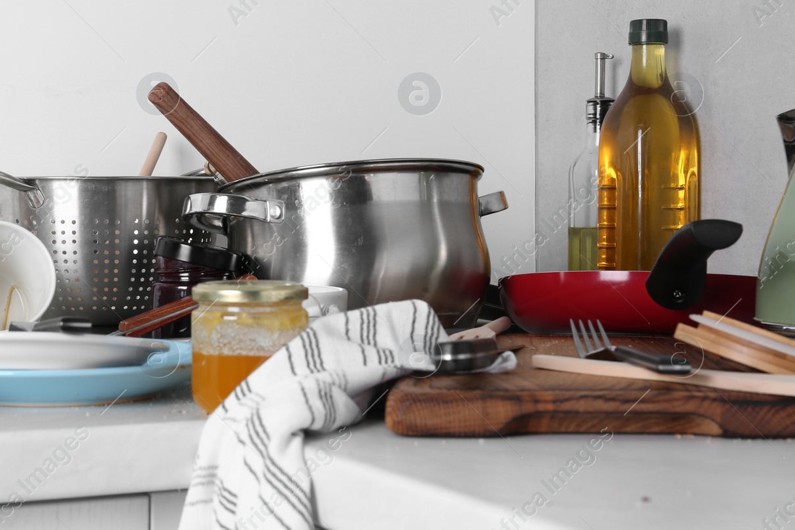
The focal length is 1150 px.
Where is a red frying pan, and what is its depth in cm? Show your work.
Position in the image: (636, 289)
Edges: (508, 310), (753, 276)
Apparent size = √((753 - 508)² + (310 - 276)²) = 247 px
Actual size ≈ 22.6 cm
Distance from the camera = focal length × actual size / apparent size = 1150 × 22.6 / 247 = 105.2 cm
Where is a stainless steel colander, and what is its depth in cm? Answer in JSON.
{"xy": [90, 229], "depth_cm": 120.6}
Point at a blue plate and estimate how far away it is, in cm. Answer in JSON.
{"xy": [50, 380], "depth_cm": 86.9}
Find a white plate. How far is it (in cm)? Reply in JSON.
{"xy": [32, 349], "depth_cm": 87.2}
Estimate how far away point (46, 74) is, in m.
1.486
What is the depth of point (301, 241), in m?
1.121
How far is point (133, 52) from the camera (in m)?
1.523
